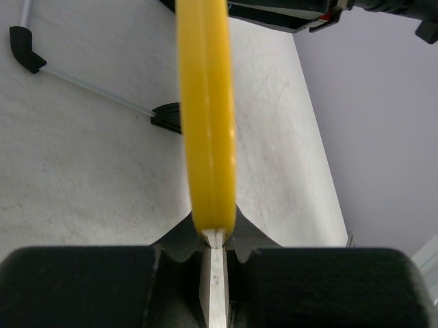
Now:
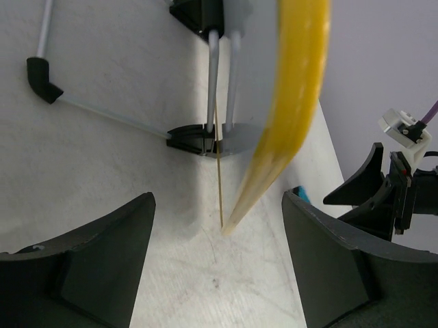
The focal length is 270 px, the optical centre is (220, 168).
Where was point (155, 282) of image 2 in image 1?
hidden
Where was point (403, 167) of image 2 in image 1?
moved
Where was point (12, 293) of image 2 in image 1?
on the gripper
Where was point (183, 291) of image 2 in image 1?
hidden
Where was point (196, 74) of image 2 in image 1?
hidden
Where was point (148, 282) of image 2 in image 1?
hidden
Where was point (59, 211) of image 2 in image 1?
[93, 193]
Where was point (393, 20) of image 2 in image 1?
[388, 60]
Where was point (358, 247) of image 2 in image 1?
on the gripper
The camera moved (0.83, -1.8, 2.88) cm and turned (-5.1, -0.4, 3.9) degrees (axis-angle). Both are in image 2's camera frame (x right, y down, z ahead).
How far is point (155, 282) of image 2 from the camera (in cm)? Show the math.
In image 1: hidden, so can't triangulate
Depth ~ 18.7 cm
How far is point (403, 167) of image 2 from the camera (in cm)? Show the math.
In image 1: it moved, so can't triangulate
Depth ~ 32.0 cm
